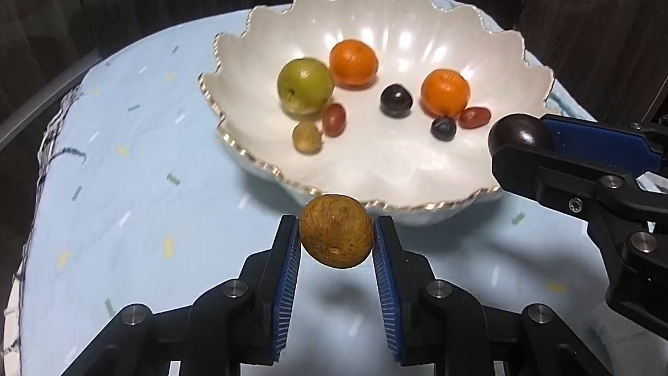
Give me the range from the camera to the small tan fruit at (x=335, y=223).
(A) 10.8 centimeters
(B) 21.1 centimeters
(A)
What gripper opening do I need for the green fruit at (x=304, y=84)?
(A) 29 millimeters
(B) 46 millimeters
(B)
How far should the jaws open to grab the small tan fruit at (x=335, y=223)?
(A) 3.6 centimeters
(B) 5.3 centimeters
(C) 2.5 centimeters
(C)
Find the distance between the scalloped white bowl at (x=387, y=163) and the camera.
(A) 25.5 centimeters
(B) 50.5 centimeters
(A)
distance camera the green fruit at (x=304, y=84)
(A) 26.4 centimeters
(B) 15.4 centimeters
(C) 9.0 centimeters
(A)
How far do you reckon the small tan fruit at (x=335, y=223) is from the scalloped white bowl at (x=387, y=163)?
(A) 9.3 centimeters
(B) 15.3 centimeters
(B)
